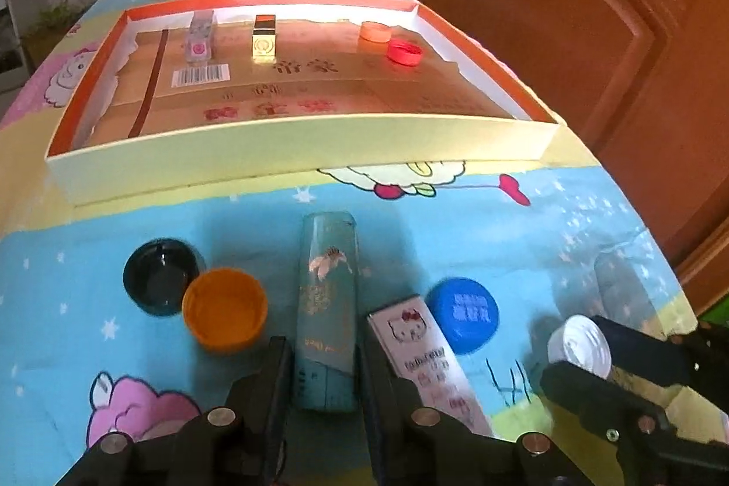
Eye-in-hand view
What's the orange cap at [224, 306]'s width?
Answer: ~30 millimeters.
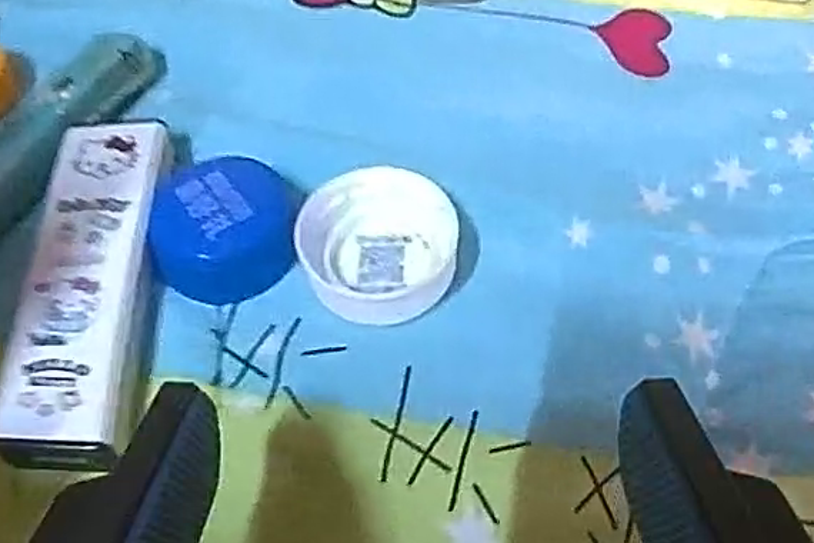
What's the white cap at [374, 235]'s width?
Answer: ~31 millimeters.
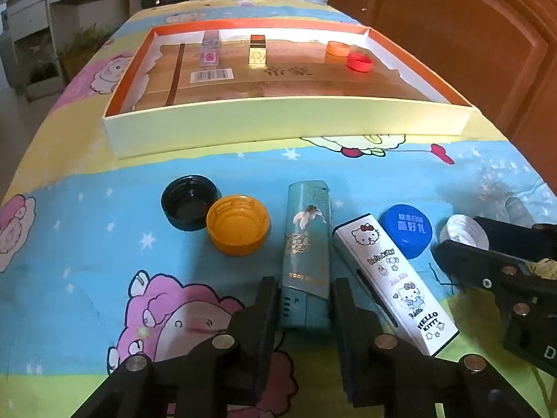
What's the teal box's width?
Answer: ~20 millimeters.
